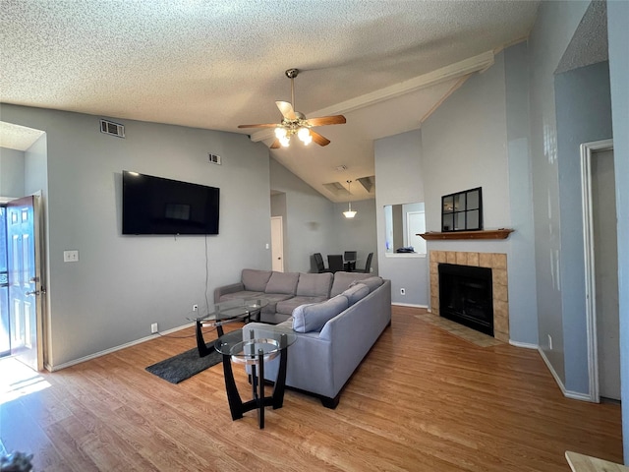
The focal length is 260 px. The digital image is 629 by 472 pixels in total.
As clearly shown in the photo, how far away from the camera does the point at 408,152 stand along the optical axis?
497cm

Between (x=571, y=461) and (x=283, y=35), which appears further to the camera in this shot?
(x=283, y=35)

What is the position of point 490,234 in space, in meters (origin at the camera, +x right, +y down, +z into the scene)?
(2.17, -0.02, 3.23)

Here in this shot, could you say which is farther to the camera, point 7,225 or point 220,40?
point 7,225

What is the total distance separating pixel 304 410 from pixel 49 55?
3395 mm

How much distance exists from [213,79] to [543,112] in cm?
327

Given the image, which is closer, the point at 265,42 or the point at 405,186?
the point at 265,42

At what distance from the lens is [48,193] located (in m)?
2.84

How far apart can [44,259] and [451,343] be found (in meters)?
4.79

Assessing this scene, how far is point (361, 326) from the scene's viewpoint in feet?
8.75

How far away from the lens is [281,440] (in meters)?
1.77

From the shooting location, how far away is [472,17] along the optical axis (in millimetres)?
2393

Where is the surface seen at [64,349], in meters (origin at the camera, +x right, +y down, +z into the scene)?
(-2.77, 1.26, 2.91)

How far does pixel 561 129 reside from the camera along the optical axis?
211cm

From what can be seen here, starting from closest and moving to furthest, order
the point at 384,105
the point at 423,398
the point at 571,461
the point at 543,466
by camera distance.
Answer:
the point at 571,461
the point at 543,466
the point at 423,398
the point at 384,105

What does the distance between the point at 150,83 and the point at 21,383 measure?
3262 millimetres

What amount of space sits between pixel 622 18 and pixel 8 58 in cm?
380

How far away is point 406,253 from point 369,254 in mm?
3334

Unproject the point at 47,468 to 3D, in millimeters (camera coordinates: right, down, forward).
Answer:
(-1635, 1425, 1610)

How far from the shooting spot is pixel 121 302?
3.36 meters

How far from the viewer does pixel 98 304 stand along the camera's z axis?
317 centimetres

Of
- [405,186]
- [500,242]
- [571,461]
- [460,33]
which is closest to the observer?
[571,461]

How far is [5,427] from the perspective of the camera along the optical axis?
198cm
